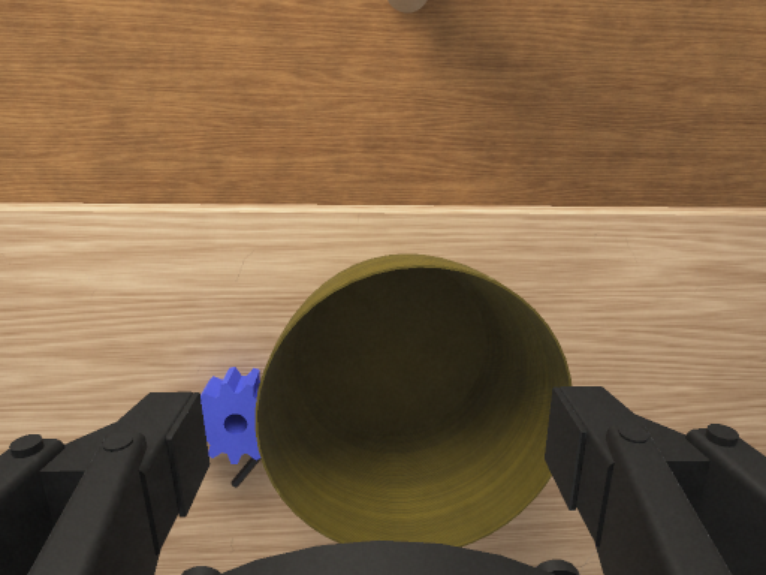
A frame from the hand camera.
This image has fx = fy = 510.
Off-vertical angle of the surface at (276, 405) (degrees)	7
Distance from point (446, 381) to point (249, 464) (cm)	13.6
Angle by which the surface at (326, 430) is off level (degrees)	76
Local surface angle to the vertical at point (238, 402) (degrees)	90
